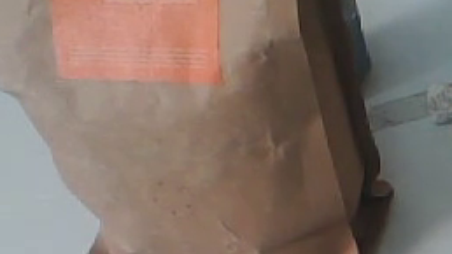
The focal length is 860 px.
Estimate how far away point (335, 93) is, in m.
0.30
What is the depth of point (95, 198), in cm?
32.0
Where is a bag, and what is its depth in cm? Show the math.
Position in the image: (170, 44)
Opposite edges: (14, 95), (341, 8)
Apparent span = sqrt((341 - 14)^2 + (95 - 8)^2) = 338 px
True span: about 11.4 cm
Distance = focal length * true span / apparent span = 860 * 11.4 / 338 = 29.0 cm
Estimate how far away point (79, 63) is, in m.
0.28
